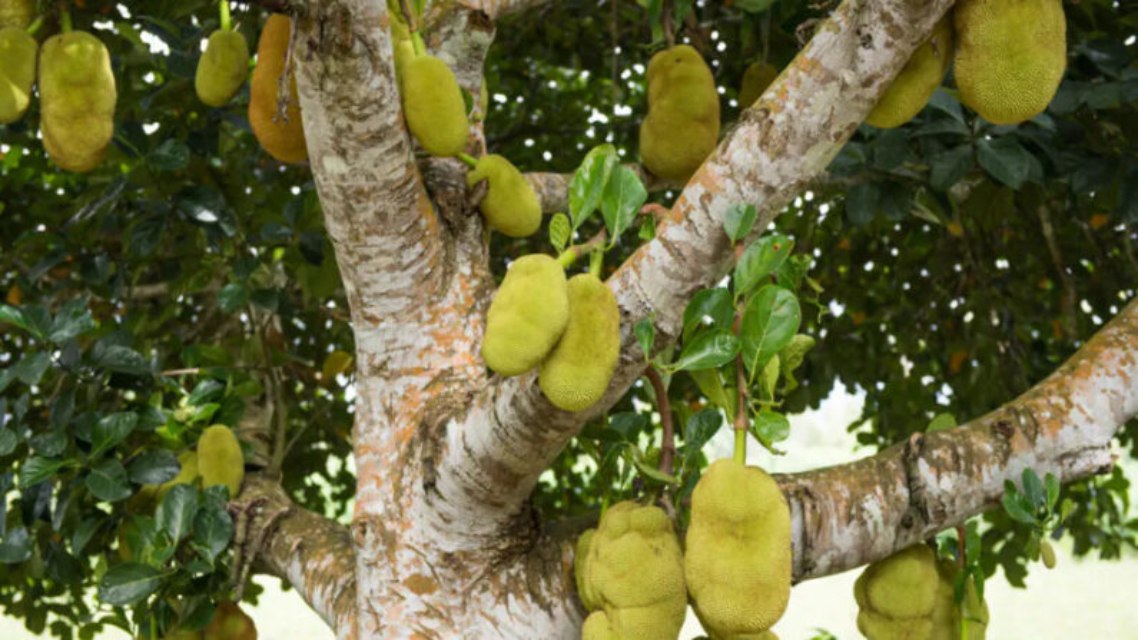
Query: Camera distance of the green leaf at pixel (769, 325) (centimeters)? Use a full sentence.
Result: The range from the camera to the green leaf at pixel (769, 325) is 291 cm.
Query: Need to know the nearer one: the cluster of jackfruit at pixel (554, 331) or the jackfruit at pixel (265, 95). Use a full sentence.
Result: Of the cluster of jackfruit at pixel (554, 331) and the jackfruit at pixel (265, 95), the shallower in depth is the cluster of jackfruit.
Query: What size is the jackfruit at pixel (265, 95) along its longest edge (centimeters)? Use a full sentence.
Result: The actual length of the jackfruit at pixel (265, 95) is close to 31 cm.
